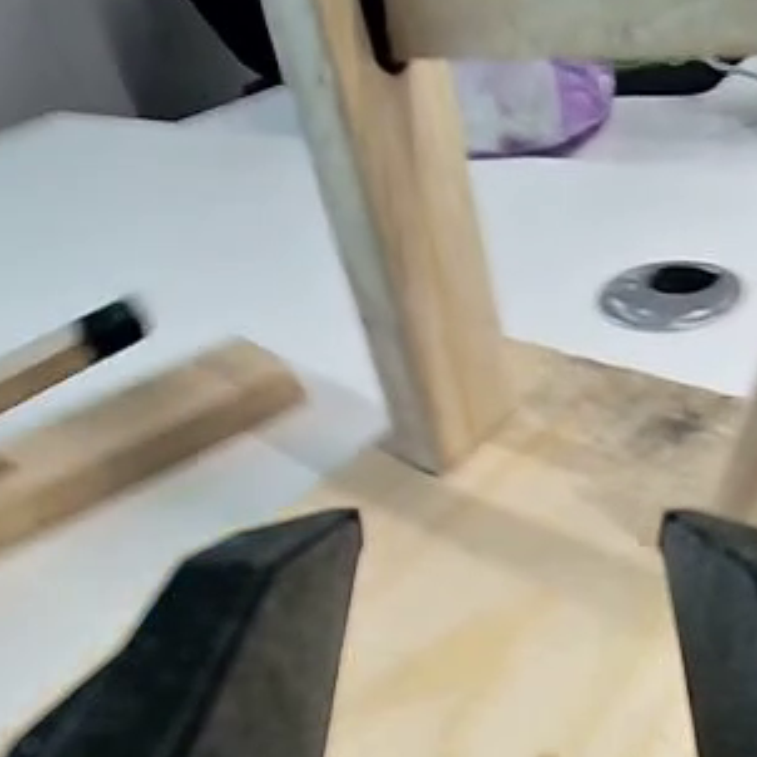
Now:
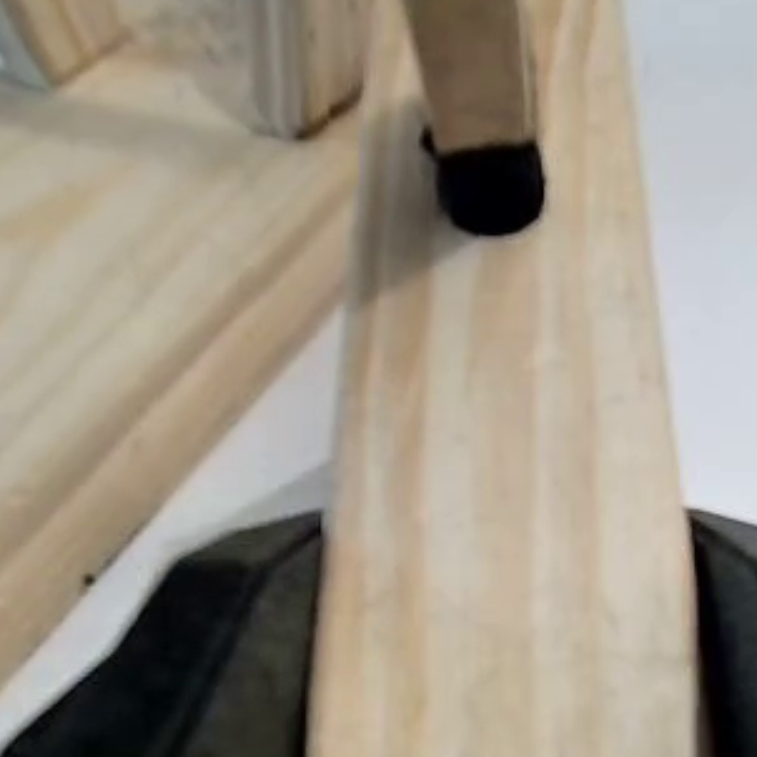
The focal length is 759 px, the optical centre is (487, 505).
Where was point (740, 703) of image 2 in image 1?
on the gripper
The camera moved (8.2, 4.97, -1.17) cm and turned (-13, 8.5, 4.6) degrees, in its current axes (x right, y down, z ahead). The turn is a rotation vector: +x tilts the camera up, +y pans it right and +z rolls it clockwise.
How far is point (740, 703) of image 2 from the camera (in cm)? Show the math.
In image 1: it moves with the camera, so can't triangulate
Estimated depth ≈ 7.2 cm
